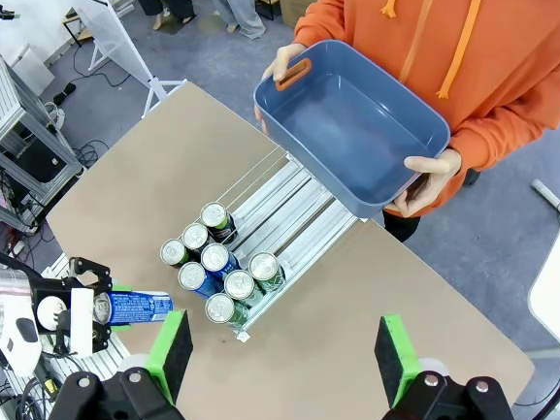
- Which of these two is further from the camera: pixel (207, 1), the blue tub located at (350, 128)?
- Pixel (207, 1).
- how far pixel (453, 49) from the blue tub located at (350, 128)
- About 236 millimeters.
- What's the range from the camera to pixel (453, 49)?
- About 429 millimeters.
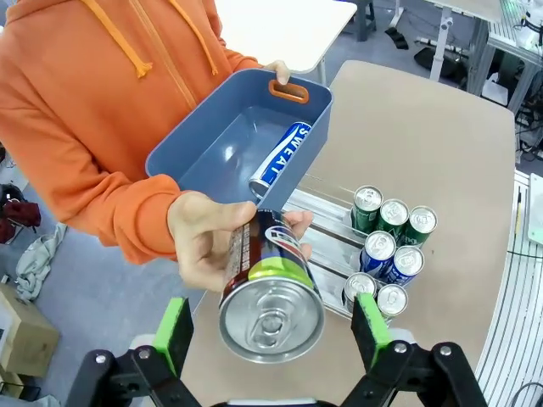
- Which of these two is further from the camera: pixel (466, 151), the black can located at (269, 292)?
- Pixel (466, 151).
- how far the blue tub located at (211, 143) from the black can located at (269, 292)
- About 419 millimeters.
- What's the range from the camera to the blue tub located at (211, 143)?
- About 538 millimeters.
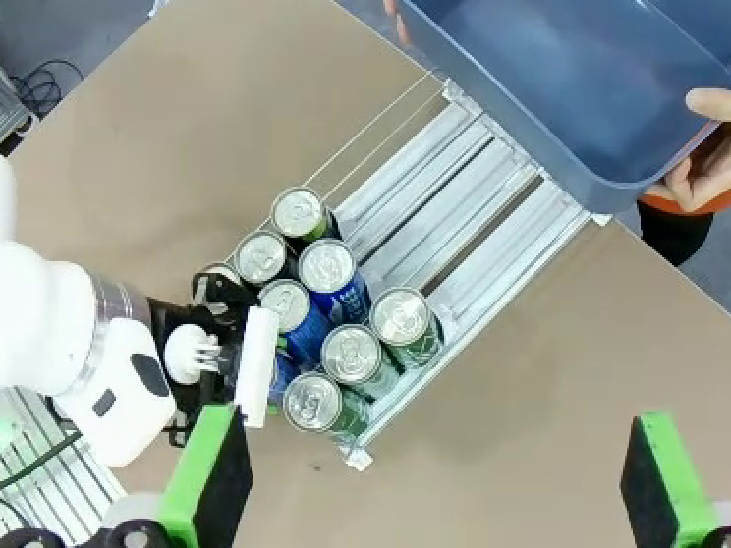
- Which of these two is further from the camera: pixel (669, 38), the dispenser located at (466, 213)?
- The dispenser located at (466, 213).
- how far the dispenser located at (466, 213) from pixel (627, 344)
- About 223 millimeters.
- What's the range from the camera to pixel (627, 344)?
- About 689 millimeters.
